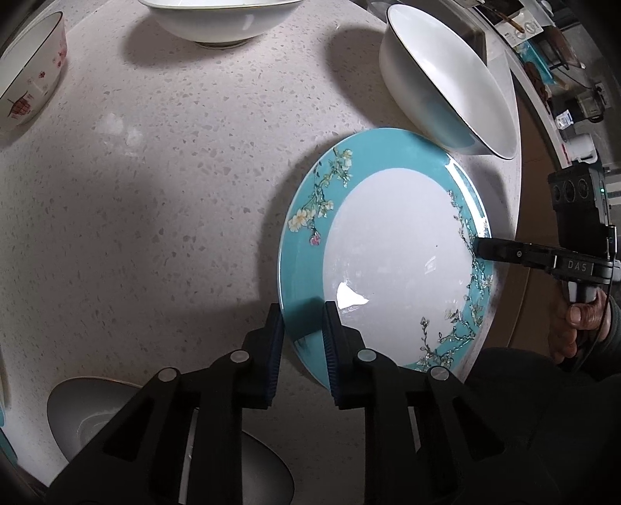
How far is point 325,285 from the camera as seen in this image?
135 mm

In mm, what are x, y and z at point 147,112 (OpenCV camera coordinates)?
(-107, -95, 116)

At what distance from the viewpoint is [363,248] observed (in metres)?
0.14

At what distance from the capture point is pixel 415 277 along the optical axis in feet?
0.51

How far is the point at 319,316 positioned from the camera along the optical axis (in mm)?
132

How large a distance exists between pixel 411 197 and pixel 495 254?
0.345 ft

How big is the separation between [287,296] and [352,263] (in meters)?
0.04

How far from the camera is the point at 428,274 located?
0.523 ft

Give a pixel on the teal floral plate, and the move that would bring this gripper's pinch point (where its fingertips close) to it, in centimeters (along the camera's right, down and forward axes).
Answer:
(392, 249), offset (5.9, -3.6, 2.0)

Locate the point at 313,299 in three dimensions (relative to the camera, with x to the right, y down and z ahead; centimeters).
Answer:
(0.5, 2.6, 13.1)

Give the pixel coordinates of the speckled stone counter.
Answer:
(155, 202)

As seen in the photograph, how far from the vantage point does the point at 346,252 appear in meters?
0.14

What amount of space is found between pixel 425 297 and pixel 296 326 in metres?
0.10

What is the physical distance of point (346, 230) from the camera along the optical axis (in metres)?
0.14

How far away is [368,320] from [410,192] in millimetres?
92

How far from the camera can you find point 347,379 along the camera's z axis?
0.07m
